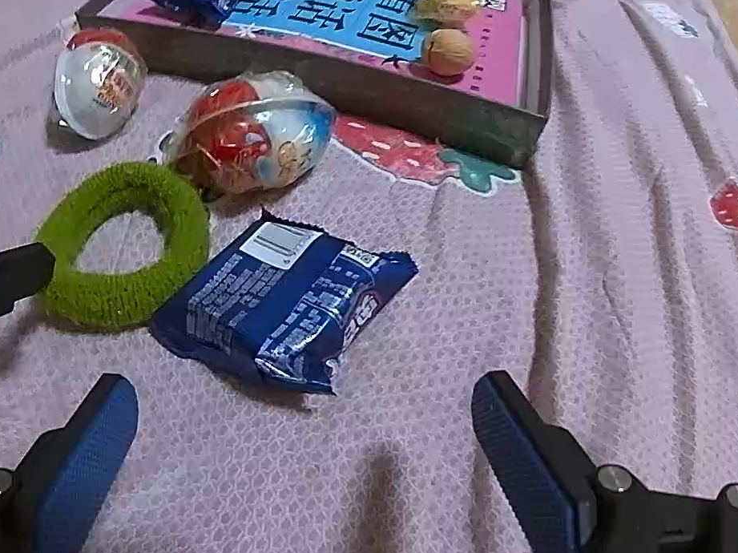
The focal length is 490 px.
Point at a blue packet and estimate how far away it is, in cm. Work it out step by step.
Location: (288, 302)
Edges: (229, 375), (328, 232)
Size in pixels = √((328 − 229)² + (375 − 232)²) = 174 px
Real size ≈ 6.0 cm
Depth = focal length × real size / size in pixels = 490 × 6.0 / 174 = 16.9 cm
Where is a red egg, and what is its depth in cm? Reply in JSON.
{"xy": [256, 137], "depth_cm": 19.1}
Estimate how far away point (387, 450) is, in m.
0.15
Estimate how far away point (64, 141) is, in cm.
24.3
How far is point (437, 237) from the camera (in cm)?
20.7
